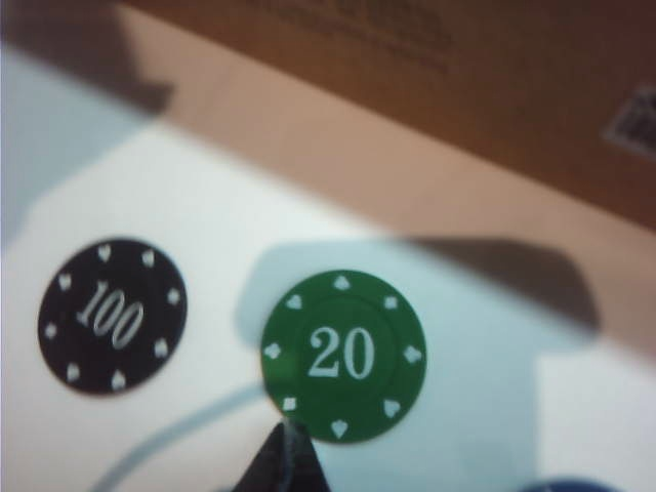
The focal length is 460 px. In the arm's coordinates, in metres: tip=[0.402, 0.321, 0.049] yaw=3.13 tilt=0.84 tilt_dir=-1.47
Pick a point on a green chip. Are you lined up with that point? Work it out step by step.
Green chip: pixel (344, 345)
Where the gripper would land if it went straight down: (300, 421)
Offset right in the picture ≈ 0.010 m
Offset up in the picture ≈ 0.017 m
Picture right, in the arm's axes = (cos(yaw), sin(yaw)) = (cos(3.13), sin(3.13)) = (-1.000, 0.012)
Picture up, in the arm's axes = (-sin(yaw), cos(yaw)) = (-0.012, -1.000)
Move = offset right × picture right + offset up × picture up = 0.010 × (-1.000, 0.012) + 0.017 × (-0.012, -1.000) = (-0.010, -0.017) m
Target = tip + move = (0.402, 0.321) + (-0.010, -0.017) = (0.392, 0.304) m
Length of the move = √((-0.010)² + (-0.017)²) = 0.01972 m
Lined up (within 0.02 m)? 0.01972 < 0.02, so yes
